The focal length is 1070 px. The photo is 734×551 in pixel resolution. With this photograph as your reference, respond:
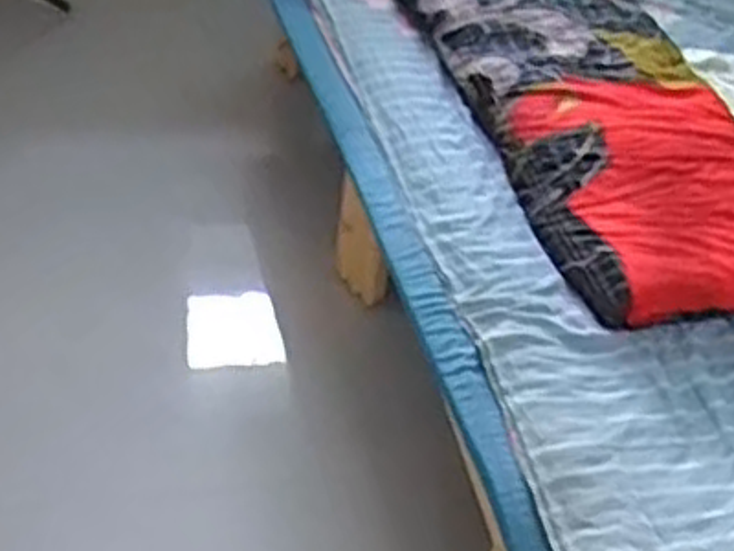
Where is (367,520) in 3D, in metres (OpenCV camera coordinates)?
(0.002, 0.464, 2.012)

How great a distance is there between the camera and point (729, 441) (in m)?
1.403

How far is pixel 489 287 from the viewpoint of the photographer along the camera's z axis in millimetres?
1598

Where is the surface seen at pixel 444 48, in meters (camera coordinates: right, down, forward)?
(0.150, -0.435, 2.065)

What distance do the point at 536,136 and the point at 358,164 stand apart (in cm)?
30.8

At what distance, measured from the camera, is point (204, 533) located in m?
1.988

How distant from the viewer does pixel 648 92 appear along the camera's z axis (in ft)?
6.277

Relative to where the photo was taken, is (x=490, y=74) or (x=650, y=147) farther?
(x=490, y=74)

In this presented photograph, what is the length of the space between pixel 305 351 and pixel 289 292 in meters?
0.286

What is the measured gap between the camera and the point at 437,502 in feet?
6.351

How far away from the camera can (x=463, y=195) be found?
1762 mm

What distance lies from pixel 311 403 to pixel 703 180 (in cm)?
104.0

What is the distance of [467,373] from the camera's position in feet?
4.825

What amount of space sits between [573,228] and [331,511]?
74.1 cm

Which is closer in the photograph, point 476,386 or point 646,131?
point 476,386

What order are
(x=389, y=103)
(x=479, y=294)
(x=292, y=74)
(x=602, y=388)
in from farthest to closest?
(x=292, y=74) → (x=389, y=103) → (x=479, y=294) → (x=602, y=388)

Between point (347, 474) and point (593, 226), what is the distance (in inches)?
29.23

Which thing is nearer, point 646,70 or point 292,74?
point 646,70

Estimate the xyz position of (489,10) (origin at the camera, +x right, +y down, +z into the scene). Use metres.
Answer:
(0.243, -0.527, 2.134)

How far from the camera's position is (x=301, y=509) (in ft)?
6.608

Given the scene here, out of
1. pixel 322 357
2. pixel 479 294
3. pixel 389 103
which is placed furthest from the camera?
pixel 322 357

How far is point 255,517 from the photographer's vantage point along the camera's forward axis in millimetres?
2005

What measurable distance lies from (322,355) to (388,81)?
0.732m
